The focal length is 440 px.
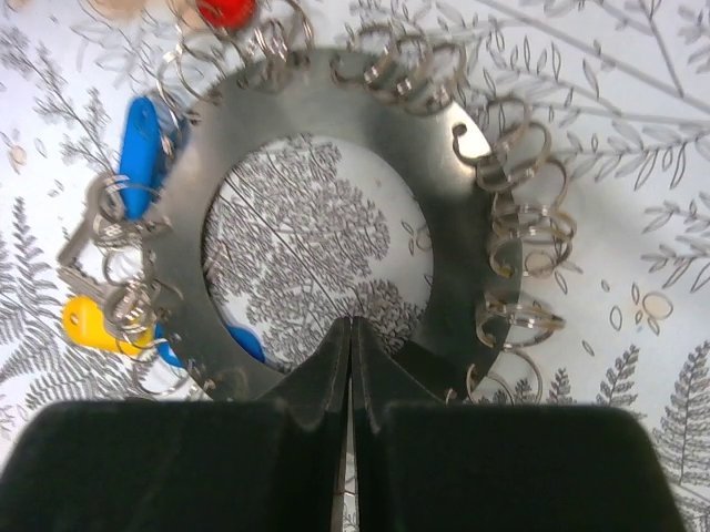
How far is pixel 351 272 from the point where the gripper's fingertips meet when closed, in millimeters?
19

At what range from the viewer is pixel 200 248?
0.551ft

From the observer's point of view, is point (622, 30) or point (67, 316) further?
point (67, 316)

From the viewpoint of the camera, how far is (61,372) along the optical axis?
0.206 m

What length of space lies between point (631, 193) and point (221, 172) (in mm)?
134

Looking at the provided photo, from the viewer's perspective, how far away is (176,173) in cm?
16.7

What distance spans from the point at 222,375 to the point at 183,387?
0.96 inches

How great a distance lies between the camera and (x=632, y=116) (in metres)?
0.118

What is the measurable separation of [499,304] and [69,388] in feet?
0.658

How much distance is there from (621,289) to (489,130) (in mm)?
61

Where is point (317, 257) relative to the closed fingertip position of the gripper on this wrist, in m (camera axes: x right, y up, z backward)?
(-0.012, 0.024, -0.005)

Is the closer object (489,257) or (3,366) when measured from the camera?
(489,257)

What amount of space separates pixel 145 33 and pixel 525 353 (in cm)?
17.6

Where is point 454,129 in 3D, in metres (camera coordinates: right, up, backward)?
(0.030, 0.043, -0.132)

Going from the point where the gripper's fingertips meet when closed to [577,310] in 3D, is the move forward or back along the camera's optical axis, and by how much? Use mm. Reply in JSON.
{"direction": "back", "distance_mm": 19}

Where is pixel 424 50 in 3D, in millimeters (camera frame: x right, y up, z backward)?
(21, 67, -131)

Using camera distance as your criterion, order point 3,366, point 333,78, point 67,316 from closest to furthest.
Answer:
point 333,78
point 67,316
point 3,366

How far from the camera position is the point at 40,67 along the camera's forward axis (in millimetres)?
179

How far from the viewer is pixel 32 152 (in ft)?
0.619

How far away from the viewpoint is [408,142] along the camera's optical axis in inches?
5.37

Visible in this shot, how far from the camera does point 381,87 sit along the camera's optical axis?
0.450 ft

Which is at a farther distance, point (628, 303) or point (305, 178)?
point (305, 178)

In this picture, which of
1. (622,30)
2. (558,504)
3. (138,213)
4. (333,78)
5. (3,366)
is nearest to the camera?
(558,504)

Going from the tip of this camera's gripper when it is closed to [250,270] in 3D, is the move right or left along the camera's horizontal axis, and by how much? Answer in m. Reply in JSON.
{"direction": "left", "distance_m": 0.038}

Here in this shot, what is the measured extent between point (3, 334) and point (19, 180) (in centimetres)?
7.9

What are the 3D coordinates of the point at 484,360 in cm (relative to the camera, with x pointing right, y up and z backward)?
(4.1, -2.9, -14.0)

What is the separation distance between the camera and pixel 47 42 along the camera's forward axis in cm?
17.6
